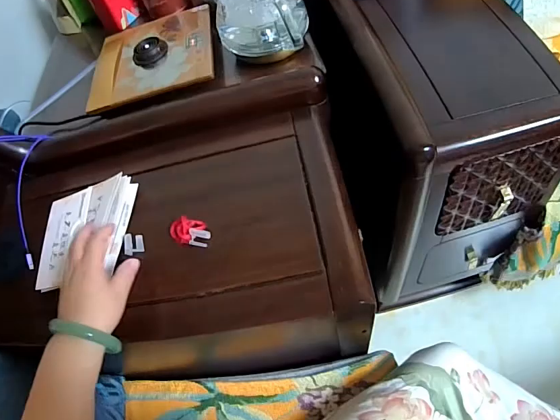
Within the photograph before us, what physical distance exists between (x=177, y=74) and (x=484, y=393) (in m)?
0.669

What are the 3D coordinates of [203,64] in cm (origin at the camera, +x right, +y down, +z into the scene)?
(-12.0, -23.2, 62.5)

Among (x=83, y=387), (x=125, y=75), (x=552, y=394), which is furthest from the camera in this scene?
(x=552, y=394)

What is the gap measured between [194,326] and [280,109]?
1.002 feet

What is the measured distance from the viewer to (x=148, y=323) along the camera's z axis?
47.1 centimetres

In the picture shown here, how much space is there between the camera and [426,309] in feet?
3.159

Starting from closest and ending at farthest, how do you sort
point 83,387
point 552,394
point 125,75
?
1. point 83,387
2. point 125,75
3. point 552,394

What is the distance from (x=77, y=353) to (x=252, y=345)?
0.350 meters

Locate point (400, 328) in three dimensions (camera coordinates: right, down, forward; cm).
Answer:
(30.0, 29.4, 96.4)

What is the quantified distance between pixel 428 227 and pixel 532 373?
0.680 m

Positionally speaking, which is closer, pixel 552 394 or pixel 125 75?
pixel 125 75

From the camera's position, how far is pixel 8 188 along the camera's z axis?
55.9 centimetres

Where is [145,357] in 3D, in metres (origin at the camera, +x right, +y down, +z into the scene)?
(-0.218, 0.255, 0.644)

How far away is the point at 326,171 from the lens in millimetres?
487

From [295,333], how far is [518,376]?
2.353 ft

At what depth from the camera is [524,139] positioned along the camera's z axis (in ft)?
1.564

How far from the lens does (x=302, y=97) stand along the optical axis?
55.6 centimetres

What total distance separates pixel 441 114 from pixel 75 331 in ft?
1.728

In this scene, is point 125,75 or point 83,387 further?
point 125,75

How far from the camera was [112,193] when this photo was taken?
494 millimetres

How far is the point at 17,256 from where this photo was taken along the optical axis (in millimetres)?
524

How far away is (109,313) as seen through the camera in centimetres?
36.7
